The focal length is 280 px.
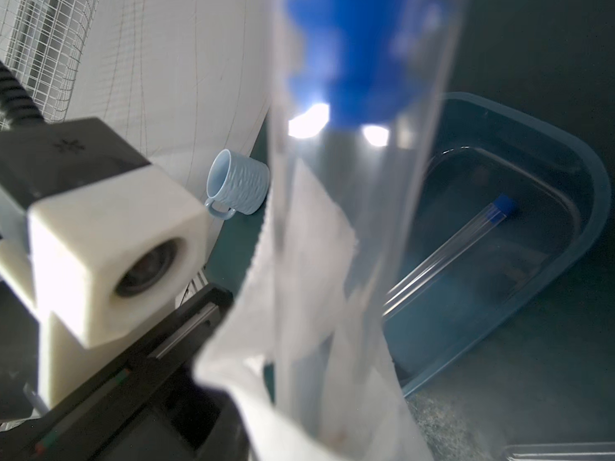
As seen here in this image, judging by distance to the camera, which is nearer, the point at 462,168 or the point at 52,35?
the point at 462,168

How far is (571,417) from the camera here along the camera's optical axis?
0.638 feet

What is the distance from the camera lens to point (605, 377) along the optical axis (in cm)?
18.9

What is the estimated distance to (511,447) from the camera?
209 mm

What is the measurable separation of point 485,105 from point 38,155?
258mm

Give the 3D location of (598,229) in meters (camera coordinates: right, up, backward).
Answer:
(0.186, 0.001, -0.198)

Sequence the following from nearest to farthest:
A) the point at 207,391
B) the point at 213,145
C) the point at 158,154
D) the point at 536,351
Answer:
the point at 207,391
the point at 536,351
the point at 158,154
the point at 213,145

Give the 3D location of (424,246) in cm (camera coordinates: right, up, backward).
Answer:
(11.3, -1.4, -28.6)

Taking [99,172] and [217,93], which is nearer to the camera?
[99,172]

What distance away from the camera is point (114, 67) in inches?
18.08

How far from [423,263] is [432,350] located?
0.073 metres

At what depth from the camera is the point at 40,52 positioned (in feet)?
1.264

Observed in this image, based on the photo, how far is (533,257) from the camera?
0.226 m

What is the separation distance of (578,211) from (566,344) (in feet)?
0.284

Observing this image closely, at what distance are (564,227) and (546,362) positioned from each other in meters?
0.090

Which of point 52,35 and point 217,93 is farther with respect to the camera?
point 217,93

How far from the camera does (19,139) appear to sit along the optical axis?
0.058 m

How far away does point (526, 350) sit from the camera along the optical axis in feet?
0.714

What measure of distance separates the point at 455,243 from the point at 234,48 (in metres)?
0.536

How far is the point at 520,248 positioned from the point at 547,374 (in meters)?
0.083

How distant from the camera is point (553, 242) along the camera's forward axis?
0.221 metres

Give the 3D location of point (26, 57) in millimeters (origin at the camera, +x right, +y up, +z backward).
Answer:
(-422, 241, -381)

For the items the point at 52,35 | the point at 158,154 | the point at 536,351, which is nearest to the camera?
the point at 536,351
